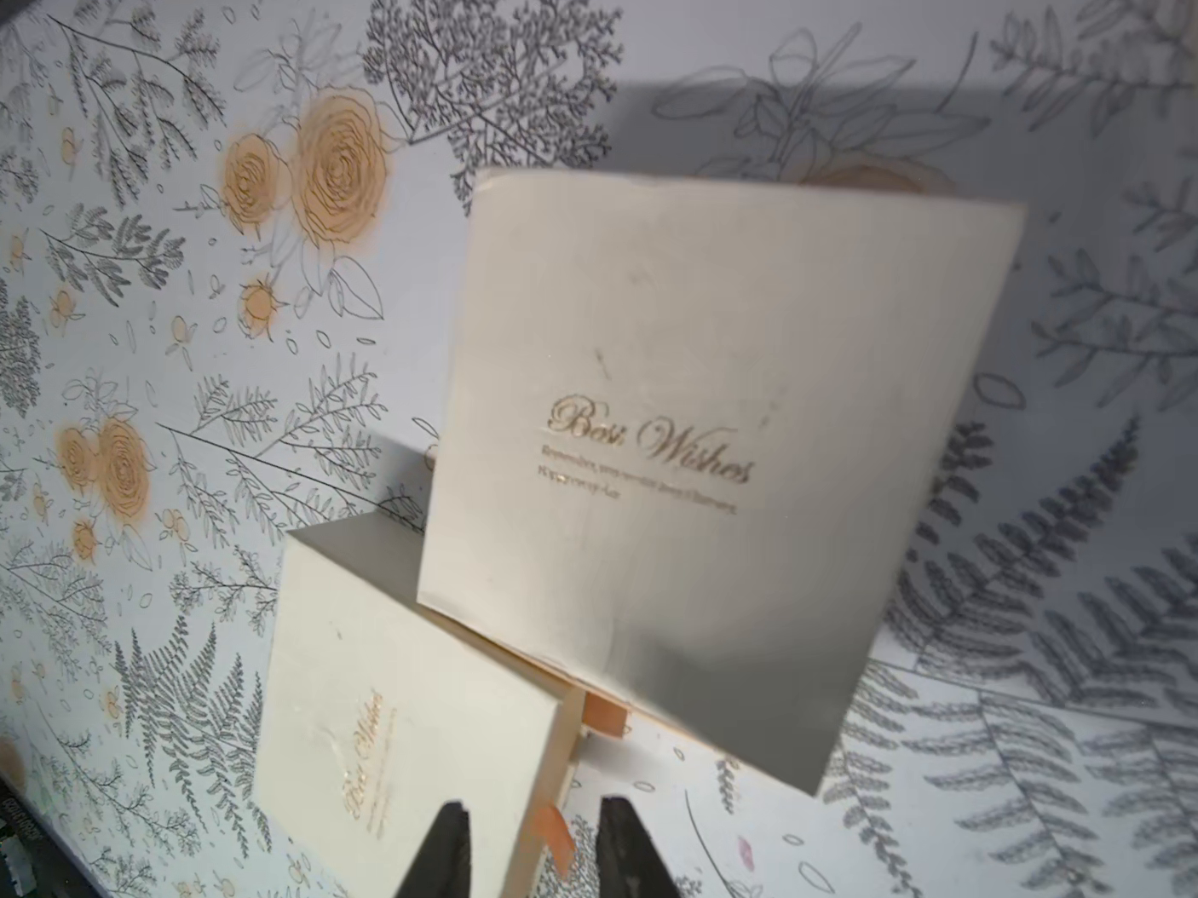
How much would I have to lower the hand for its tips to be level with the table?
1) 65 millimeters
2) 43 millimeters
1
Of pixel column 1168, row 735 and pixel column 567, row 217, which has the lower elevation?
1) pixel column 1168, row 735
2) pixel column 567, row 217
1
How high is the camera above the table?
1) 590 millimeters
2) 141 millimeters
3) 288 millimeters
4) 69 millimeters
2
